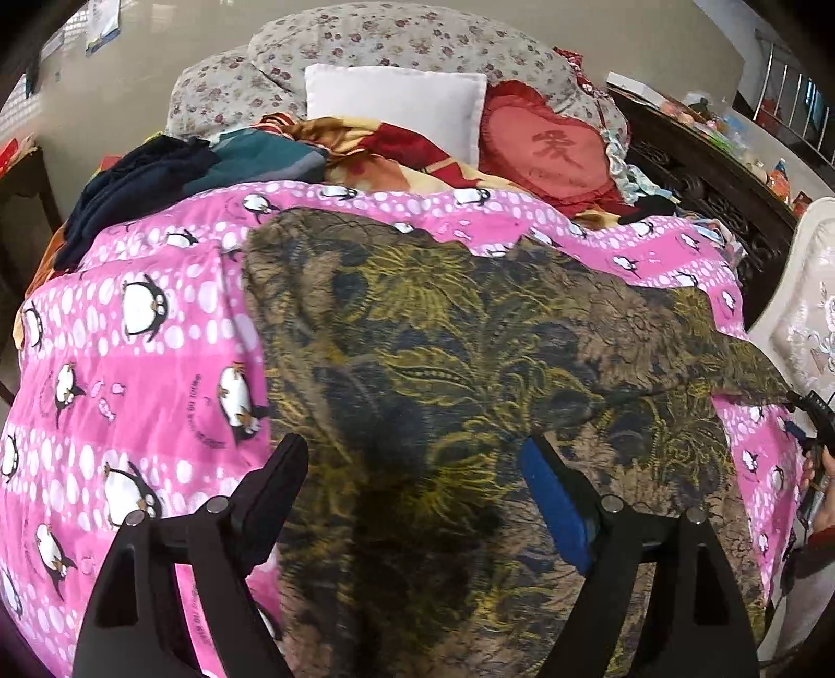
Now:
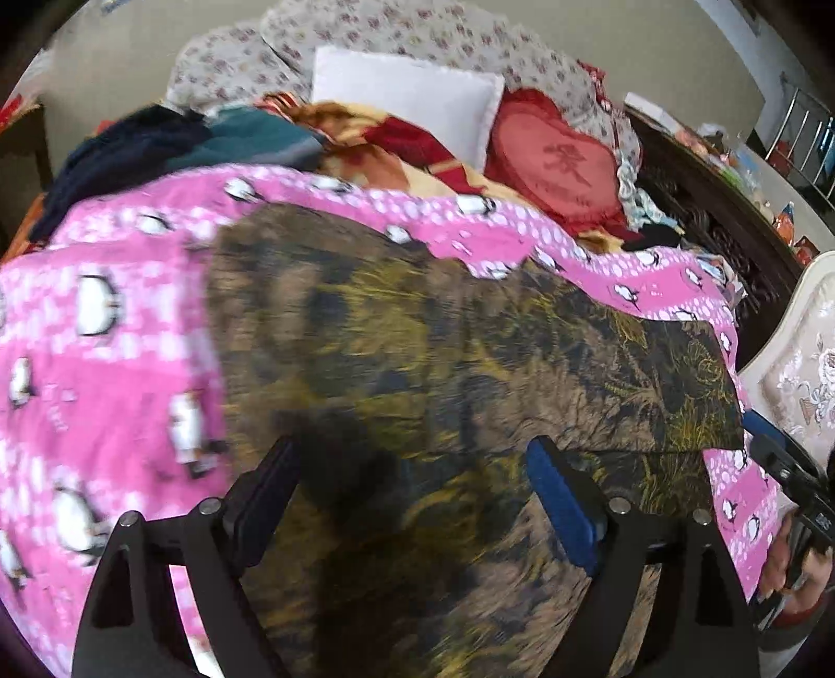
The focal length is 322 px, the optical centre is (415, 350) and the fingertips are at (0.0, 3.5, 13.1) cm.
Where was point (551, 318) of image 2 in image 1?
[550, 287]
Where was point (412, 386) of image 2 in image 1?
[427, 342]
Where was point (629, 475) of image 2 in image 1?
[637, 419]
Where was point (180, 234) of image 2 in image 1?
[213, 243]
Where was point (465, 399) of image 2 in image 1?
[475, 353]
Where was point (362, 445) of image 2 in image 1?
[387, 394]
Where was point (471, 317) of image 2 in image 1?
[474, 284]
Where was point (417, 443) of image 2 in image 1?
[434, 391]
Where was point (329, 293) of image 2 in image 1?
[348, 274]
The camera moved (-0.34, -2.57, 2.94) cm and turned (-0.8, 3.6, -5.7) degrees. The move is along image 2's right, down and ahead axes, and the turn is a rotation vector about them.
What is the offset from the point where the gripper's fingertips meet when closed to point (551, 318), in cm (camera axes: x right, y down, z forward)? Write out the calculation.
In image 1: (550, 287)
Lens distortion: too large to triangulate
Depth by eye ≈ 20.0 cm
Right of the camera ≈ 9.0 cm
Down from the camera ≈ -2.2 cm
Offset = (right, down, depth) - fingertips = (9.0, -2.2, 20.0) - (0.0, 3.5, 13.1) = (9.0, -5.7, 6.9) cm
Between the fingers? no
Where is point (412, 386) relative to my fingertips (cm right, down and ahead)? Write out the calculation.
In image 1: (427, 342)
Lens distortion: small
Without the rotation = (427, 342) rotated by (0.8, -3.6, 5.7) degrees = (408, 338)
Parallax in y = 338 - 386 = -48 px
Pixels from centre = 338 - 350 = -12 px
Depth = (focal length × move down - pixels from centre × move ahead) / parallax = (322 × (-2.57) - (-12) × 2.94) / (-48) = (-827.54 - (-35.28)) / (-48) = -792.26 / (-48) = 16.5 cm
Right of the camera = (x - centre x) × depth / focal length = (412 - 415) × 16.5 / 322 = -0.2 cm
Down from the camera = (y - centre y) × depth / focal length = (386 - 350) × 16.5 / 322 = 1.8 cm
Offset = (right, down, depth) - fingertips = (-0.2, 1.8, 16.5) - (0.0, 3.5, 13.1) = (-0.2, -1.7, 3.4) cm
Between the fingers? no
